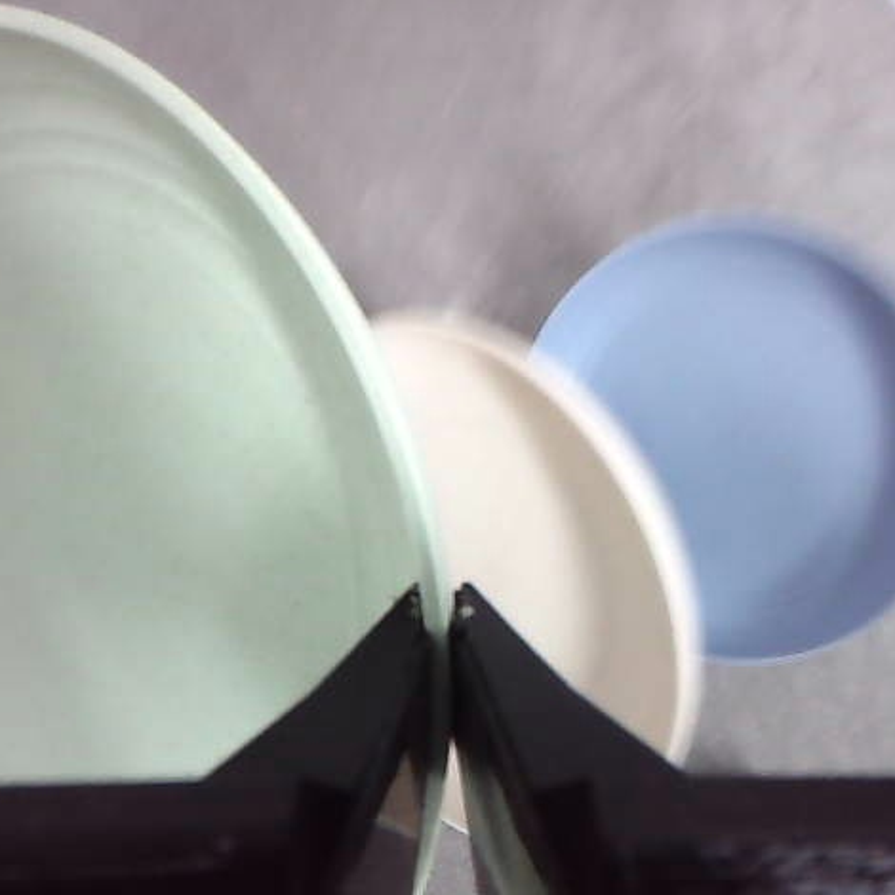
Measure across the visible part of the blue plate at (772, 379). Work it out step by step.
Actual size ≈ 18.3 cm
Opposite edges: (668, 228), (883, 610)
Apparent size = √((883 − 668)² + (610 − 228)²) = 438 px
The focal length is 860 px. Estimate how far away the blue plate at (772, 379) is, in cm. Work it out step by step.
Depth = focal length × actual size / apparent size = 860 × 18.3 / 438 = 35.9 cm
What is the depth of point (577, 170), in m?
0.545
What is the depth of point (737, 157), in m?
0.591
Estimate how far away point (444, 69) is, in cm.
54.7
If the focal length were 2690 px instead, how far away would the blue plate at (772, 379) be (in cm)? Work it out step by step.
Depth = focal length × actual size / apparent size = 2690 × 18.3 / 438 = 112.4 cm
